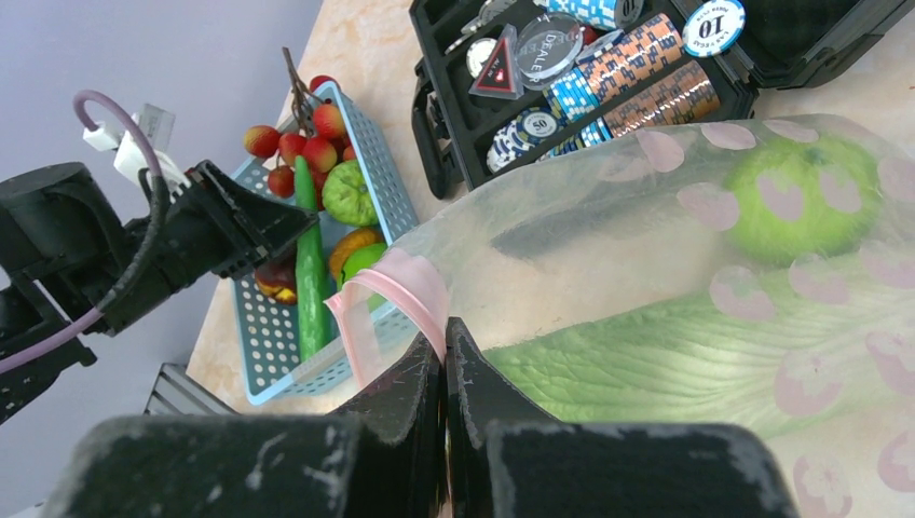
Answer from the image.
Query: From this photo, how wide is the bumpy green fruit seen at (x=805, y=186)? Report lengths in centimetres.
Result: 7.5 centimetres
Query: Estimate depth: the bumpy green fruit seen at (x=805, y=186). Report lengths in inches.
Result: The depth is 9.6 inches.
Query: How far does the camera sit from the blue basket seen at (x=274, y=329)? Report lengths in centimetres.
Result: Roughly 51.6 centimetres from the viewpoint.
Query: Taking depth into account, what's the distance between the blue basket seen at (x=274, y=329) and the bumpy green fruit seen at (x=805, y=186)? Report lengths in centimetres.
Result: I'd say 48.7 centimetres.
